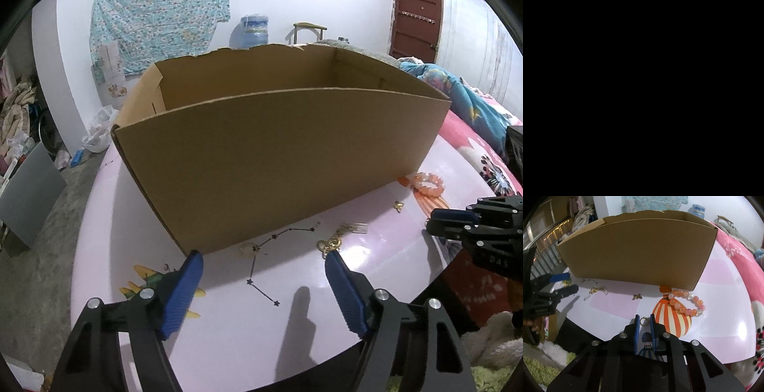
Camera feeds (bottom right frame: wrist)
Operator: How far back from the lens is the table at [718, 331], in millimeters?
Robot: 103
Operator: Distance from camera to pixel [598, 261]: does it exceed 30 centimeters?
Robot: No
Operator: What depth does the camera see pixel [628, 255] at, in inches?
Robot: 5
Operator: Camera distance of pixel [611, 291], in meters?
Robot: 0.17
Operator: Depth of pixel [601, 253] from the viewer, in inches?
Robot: 5
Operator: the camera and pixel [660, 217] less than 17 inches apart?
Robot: Yes
